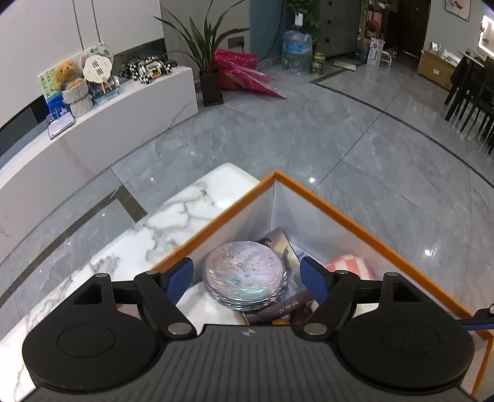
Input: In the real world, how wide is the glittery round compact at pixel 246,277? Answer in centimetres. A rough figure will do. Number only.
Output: 7
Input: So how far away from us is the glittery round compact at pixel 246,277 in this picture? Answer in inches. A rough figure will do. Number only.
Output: 7
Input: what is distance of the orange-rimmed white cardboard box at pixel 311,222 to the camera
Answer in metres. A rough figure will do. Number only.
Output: 0.22
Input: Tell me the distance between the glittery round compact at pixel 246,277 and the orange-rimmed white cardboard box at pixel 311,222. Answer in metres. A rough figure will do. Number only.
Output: 0.09
